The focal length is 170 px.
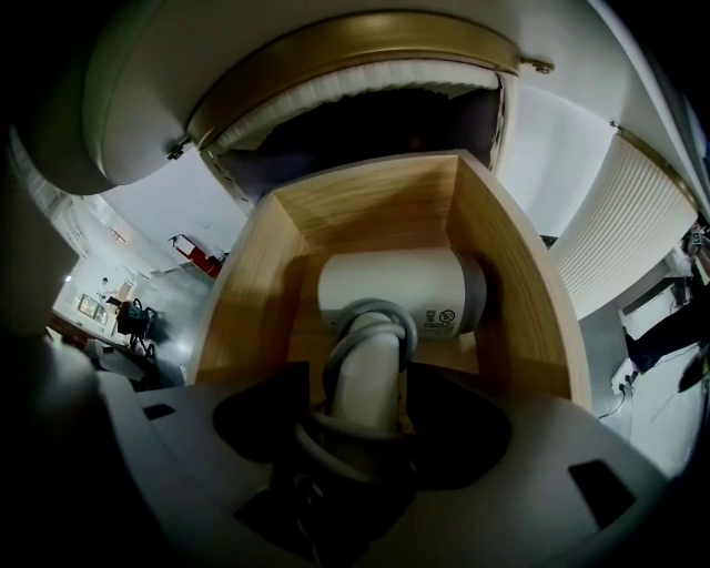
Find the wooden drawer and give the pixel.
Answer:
(524, 298)

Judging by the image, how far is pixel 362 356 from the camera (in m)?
0.077

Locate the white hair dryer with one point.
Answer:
[399, 290]

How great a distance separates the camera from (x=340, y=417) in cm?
5.9

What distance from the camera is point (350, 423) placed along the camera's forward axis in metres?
0.057

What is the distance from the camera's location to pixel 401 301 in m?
0.096

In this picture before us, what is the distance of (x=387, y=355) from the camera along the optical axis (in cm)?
7.8

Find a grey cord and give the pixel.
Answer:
[375,328]

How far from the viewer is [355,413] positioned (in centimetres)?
6.0

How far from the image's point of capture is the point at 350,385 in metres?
0.068
